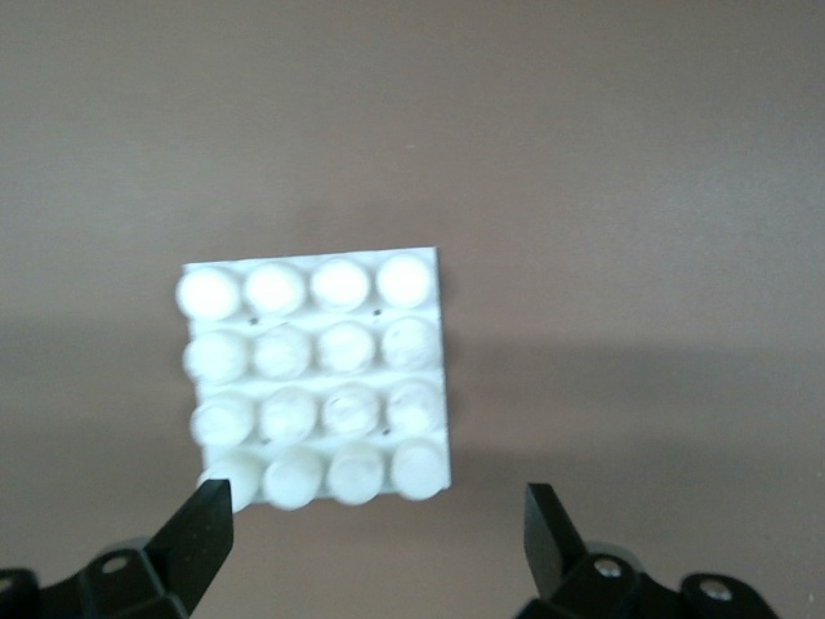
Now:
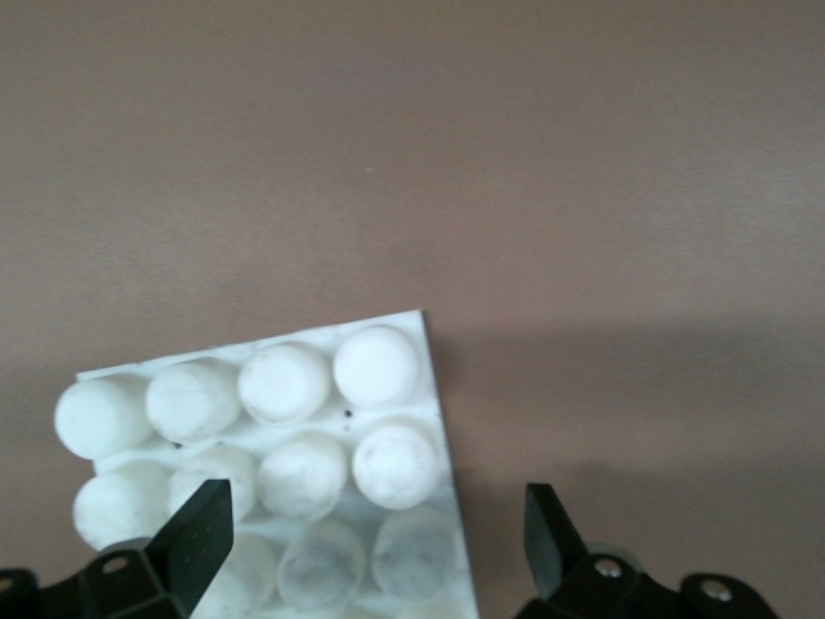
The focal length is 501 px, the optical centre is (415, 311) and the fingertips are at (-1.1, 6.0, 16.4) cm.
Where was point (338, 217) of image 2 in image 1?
[384, 176]
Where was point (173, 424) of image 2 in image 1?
[262, 303]
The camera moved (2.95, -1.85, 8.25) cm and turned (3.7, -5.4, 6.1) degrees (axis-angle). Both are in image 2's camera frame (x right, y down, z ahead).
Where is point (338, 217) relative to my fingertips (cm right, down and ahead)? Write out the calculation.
In image 1: (384, 176)
Lens distortion: small
Corrected for the turn = (384, 176) rotated by (-3.7, 5.4, -6.1) degrees = (419, 212)
Shift in x = 419 - 338 = 81 px
Pixels from centre = 419 - 415 = 4 px
Depth = (focal length * move right - pixels from centre * move ahead) / shift = (501 * 2.95 - 4 * 8.25) / 81 = (1477.95 - 33) / 81 = 1444.95 / 81 = 17.8 cm
Right of the camera = (x - centre x) * depth / focal length = (338 - 415) * 17.8 / 501 = -2.7 cm
Down from the camera = (y - centre y) * depth / focal length = (217 - 311) * 17.8 / 501 = -3.3 cm
From the fingertips = (right, down, depth) - fingertips = (-2.7, -3.3, 17.8) - (-1.1, 6.0, 16.4) = (-1.6, -9.3, 1.4) cm
Would the fingertips close on that exact spot? no
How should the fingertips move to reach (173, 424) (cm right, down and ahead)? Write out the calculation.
In image 1: (262, 303)
Lens distortion: small
Corrected for the turn = (262, 303) rotated by (-3.7, 5.4, -6.1) degrees = (314, 349)
Shift in x = 314 - 173 = 141 px
Pixels from centre = 314 - 415 = -101 px
Depth = (focal length * move right - pixels from centre * move ahead) / shift = (501 * 2.95 - (-101) * 8.25) / 141 = (1477.95 - (-833.25)) / 141 = 2311.2 / 141 = 16.4 cm
Right of the camera = (x - centre x) * depth / focal length = (173 - 415) * 16.4 / 501 = -7.9 cm
Down from the camera = (y - centre y) * depth / focal length = (424 - 311) * 16.4 / 501 = 3.7 cm
From the fingertips = (right, down, depth) - fingertips = (-7.9, 3.7, 16.4) - (-1.1, 6.0, 16.4) = (-6.8, -2.3, 0.0) cm
Would the fingertips close on that exact spot? no
